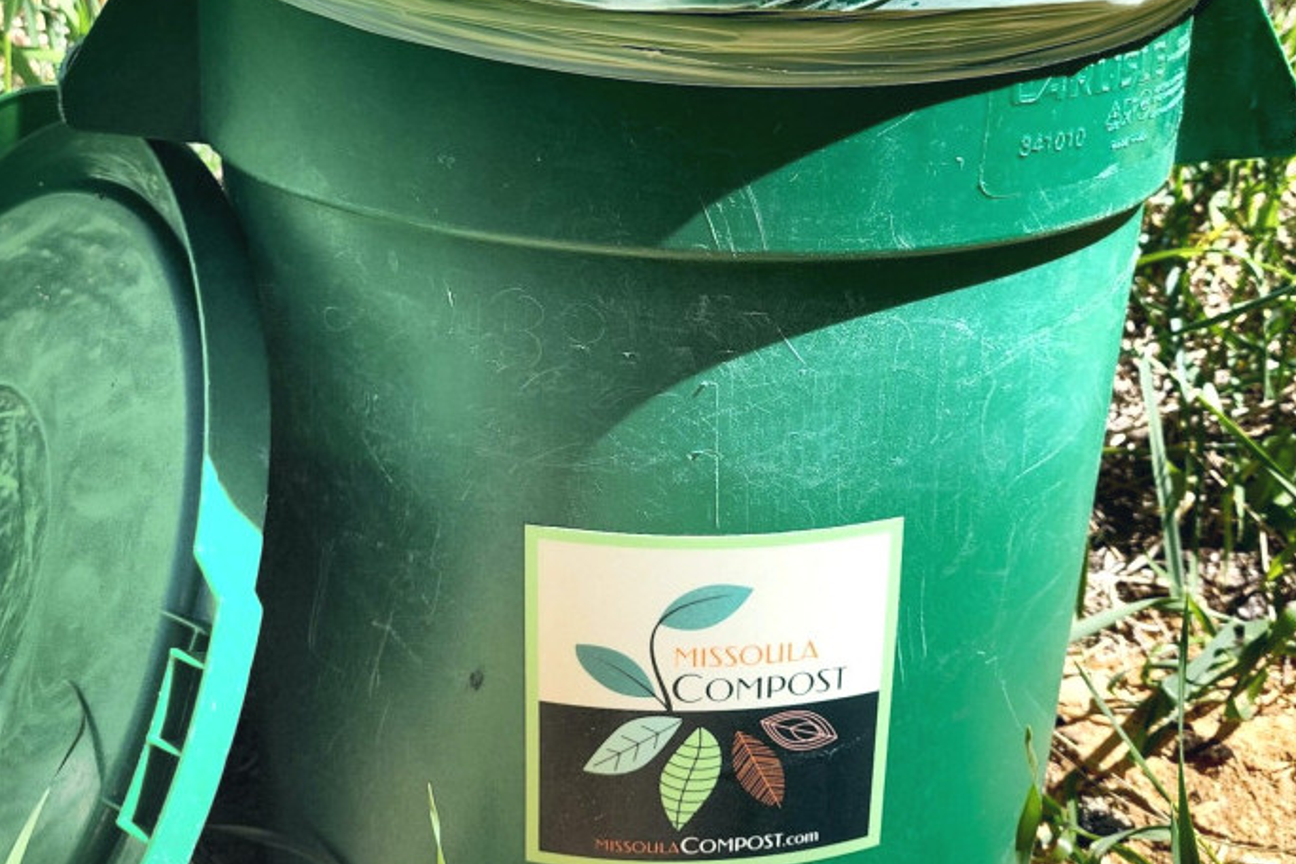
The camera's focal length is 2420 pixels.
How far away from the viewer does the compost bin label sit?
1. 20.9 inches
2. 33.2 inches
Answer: 2
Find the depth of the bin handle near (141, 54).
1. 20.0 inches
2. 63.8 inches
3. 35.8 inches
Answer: 3
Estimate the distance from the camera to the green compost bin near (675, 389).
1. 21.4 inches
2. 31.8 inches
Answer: 2
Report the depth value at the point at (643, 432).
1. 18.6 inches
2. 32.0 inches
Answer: 2
